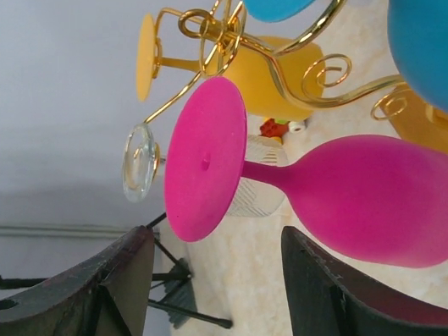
What's the distance from my viewpoint to the surface at (260,110)? Reply in plain English. -> Maybe 14.0 in.
Say which is nearer to the lens: the surface at (423,216) or the surface at (68,257). Reply in plain English. -> The surface at (423,216) is in front.
If I'm looking through this camera, how far away is the surface at (3,276)? Reply in plain English. -> Around 35.9 in.
Where along the depth axis is the surface at (125,261), counting from the camera? Reply in plain English. -> I'd say 4.0 in.
Give me the range from the camera to the surface at (308,321). Reply in plain English. -> Estimated at 4.0 in.
